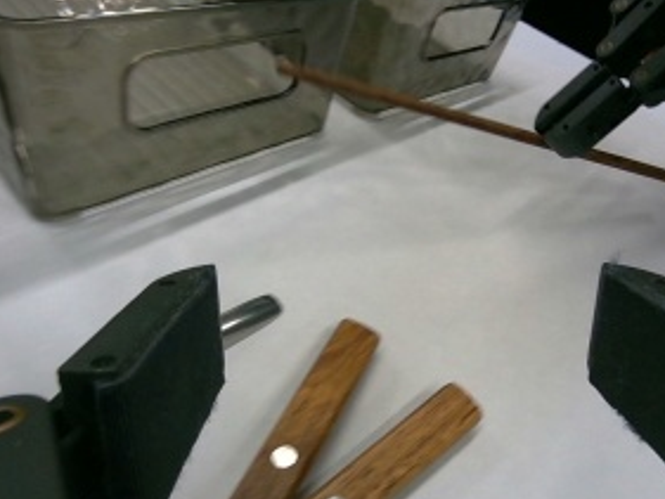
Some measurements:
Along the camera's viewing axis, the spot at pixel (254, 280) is 0.20 metres out.
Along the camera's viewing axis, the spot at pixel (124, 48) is 0.17 metres out.
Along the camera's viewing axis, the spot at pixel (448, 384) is 0.17 metres out.
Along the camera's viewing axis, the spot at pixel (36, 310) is 0.17 metres out.
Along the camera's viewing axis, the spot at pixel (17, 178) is 0.19 metres out.
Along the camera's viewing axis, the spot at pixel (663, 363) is 0.08 metres out.
